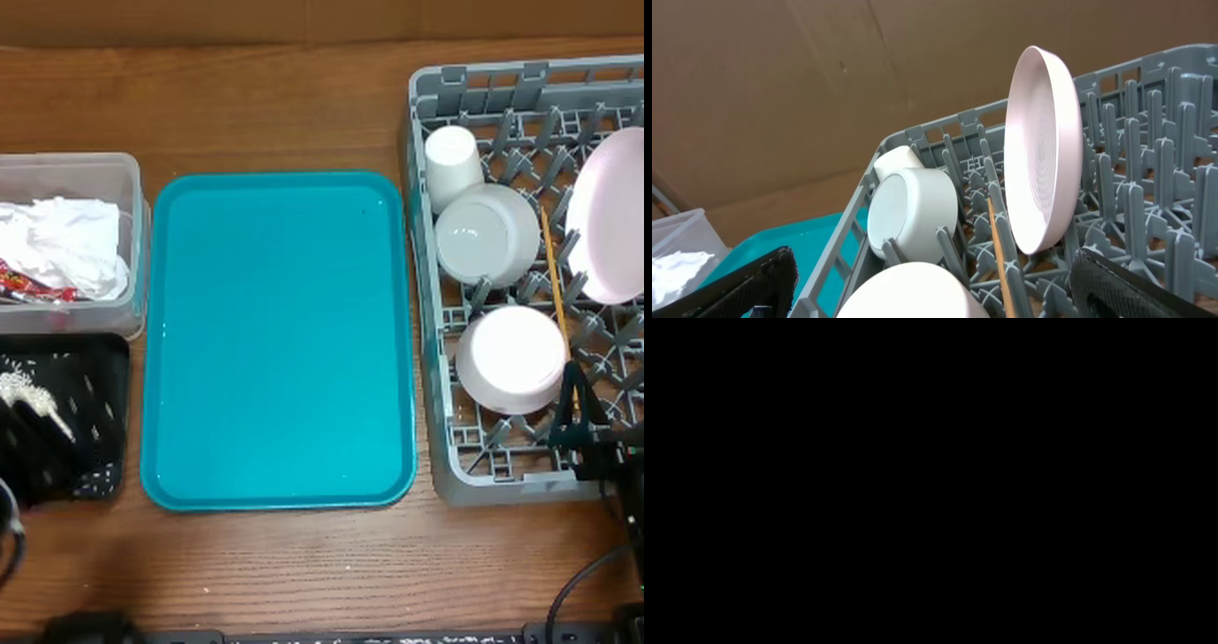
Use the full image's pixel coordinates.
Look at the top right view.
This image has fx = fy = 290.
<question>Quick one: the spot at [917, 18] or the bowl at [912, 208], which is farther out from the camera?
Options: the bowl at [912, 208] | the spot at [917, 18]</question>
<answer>the spot at [917, 18]</answer>
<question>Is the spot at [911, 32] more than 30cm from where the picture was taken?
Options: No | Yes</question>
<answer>Yes</answer>
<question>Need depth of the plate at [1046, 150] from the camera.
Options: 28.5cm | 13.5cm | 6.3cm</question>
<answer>28.5cm</answer>
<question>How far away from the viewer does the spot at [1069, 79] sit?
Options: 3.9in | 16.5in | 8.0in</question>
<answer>8.0in</answer>
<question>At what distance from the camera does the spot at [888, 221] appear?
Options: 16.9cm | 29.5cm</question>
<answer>29.5cm</answer>
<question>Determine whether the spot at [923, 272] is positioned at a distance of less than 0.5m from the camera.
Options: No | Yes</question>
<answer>Yes</answer>
